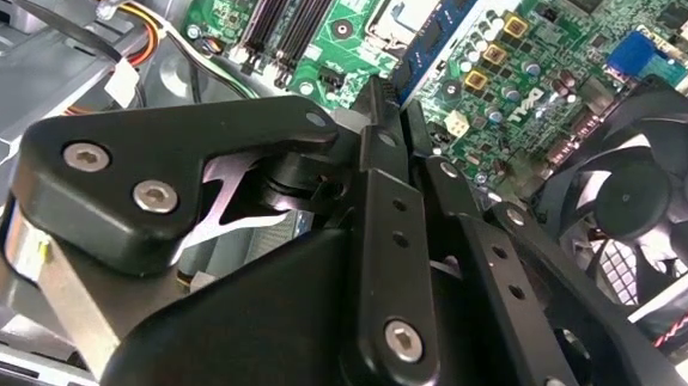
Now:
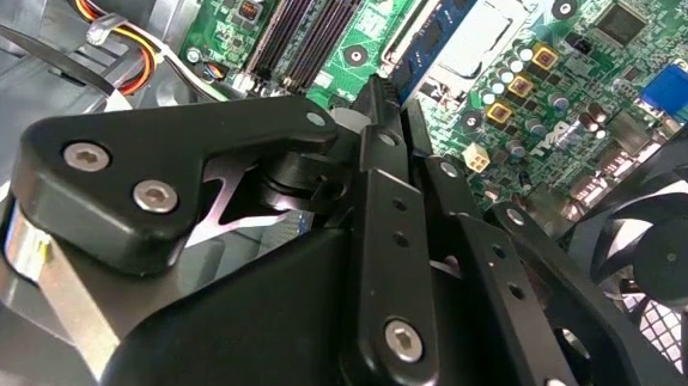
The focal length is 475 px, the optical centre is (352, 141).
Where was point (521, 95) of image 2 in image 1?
[495, 62]
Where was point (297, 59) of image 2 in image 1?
[288, 33]
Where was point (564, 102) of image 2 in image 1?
[535, 68]
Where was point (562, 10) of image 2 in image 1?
out of view
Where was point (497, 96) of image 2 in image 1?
[473, 64]
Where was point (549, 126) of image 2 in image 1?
[524, 92]
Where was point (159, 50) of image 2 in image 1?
[162, 26]
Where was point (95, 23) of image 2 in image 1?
[103, 0]
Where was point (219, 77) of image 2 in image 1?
[217, 51]
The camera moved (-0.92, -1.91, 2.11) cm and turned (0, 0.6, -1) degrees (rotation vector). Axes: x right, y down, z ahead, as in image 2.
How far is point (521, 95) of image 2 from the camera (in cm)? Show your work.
Same point in image 1: (495, 62)
Lens distortion: small
With the camera's turn undone = (495, 62) rotated by (0, -0.6, 1) degrees = (491, 65)
Shift in x = 491 − 521 = -30 px
Pixels from centre = 491 − 352 = 139 px
Depth = (focal length × move right − pixels from centre × move ahead) / shift = (475 × (-0.92) − 139 × 2.11) / (-30) = (-437 − 293.29) / (-30) = -730.29 / (-30) = 24.3 cm
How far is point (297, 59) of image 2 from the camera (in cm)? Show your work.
Same point in image 1: (288, 33)
Lens distortion: small
With the camera's turn undone = (288, 33) rotated by (0, -0.6, 1) degrees = (285, 32)
Shift in y = 32 − 59 = -27 px
Pixels from centre = 32 − 141 = -109 px
Depth = (focal length × move down − pixels from centre × move ahead) / shift = (475 × (-1.91) − (-109) × 2.11) / (-27) = (-907.25 − (-229.99)) / (-27) = -677.26 / (-27) = 25.1 cm
